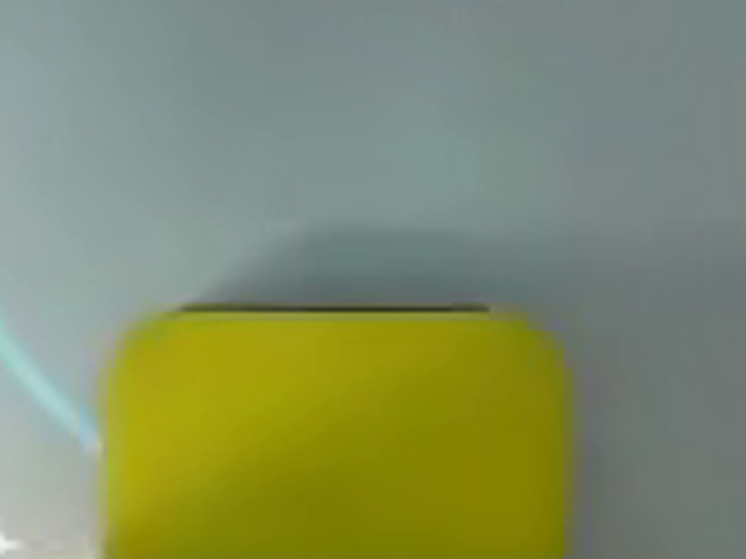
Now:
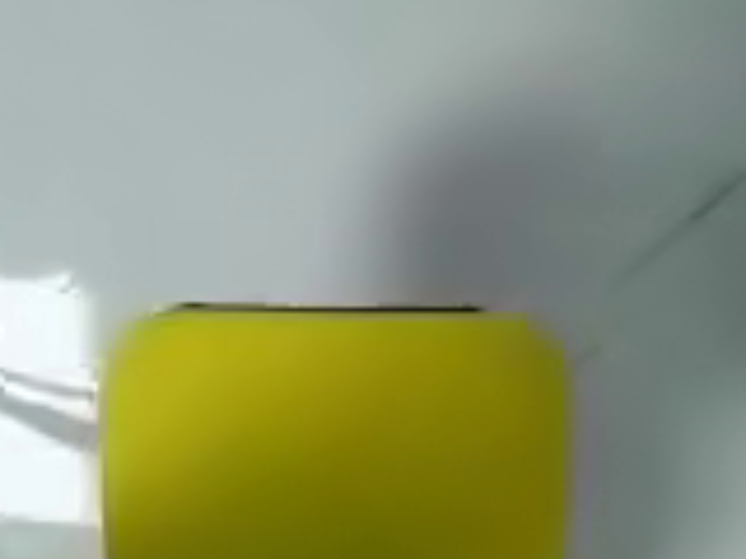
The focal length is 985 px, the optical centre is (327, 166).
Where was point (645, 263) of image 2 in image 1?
out of view
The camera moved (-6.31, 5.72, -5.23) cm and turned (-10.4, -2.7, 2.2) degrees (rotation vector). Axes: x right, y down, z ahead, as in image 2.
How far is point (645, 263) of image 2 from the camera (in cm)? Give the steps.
Same point in image 1: out of view, so can't triangulate
Depth ≈ 18.1 cm
